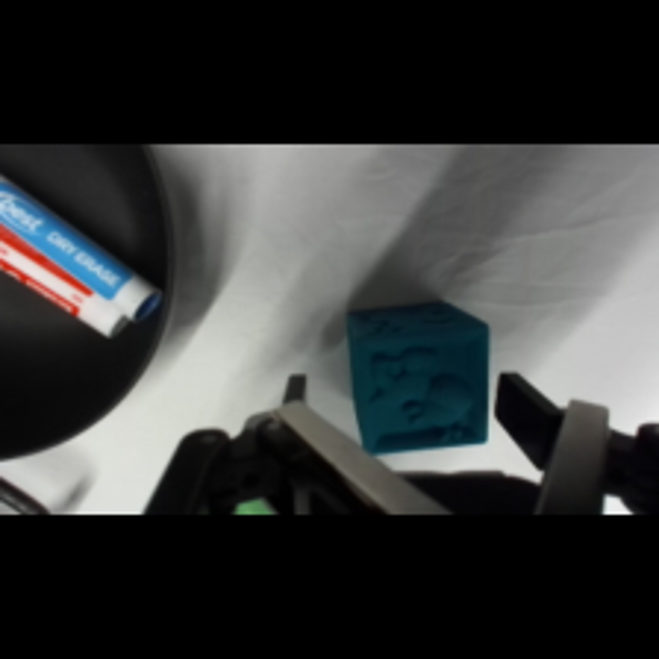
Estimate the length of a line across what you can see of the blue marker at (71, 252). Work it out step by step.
Real size ≈ 1.7 cm
Opposite edges: (60, 267), (83, 236)
Size in the image = √((83 - 60)² + (267 - 236)²) = 39 px
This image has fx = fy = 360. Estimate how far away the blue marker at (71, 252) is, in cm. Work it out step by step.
Depth = focal length × real size / size in the image = 360 × 1.7 / 39 = 15.7 cm
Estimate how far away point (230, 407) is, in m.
0.203
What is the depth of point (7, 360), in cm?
17.7
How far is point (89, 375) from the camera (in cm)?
16.8
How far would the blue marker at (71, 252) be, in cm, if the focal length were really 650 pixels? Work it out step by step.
Depth = focal length × real size / size in the image = 650 × 1.7 / 39 = 28.3 cm
